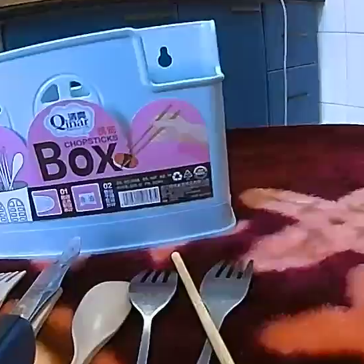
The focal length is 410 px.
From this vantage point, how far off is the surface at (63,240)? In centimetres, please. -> Approximately 26.8 cm
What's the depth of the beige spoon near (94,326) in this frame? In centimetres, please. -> Approximately 17.8 cm
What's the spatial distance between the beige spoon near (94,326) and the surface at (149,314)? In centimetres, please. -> Approximately 2.6 cm
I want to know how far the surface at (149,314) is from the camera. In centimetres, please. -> Approximately 18.1 cm
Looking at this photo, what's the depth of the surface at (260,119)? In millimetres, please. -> Approximately 1318 mm
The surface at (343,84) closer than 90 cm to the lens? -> Nope
